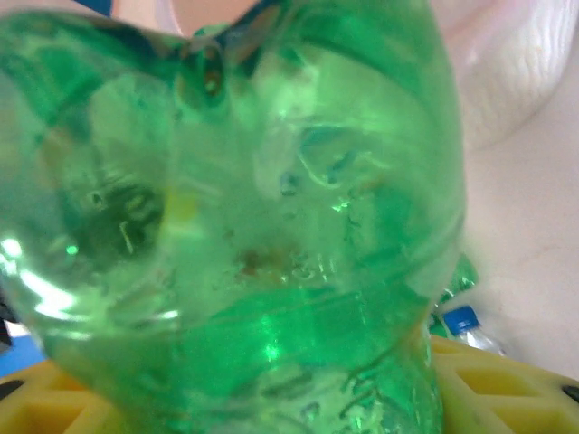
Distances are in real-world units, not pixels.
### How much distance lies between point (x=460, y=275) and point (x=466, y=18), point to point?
26.1 centimeters

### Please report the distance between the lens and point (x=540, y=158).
35.4 centimeters

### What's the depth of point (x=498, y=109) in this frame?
29.4 centimeters

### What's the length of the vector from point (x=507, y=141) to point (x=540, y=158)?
3.6 centimeters

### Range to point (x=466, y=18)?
16.6 centimeters

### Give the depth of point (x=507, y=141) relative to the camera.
37.3 centimeters

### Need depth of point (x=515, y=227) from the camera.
36.4 centimeters

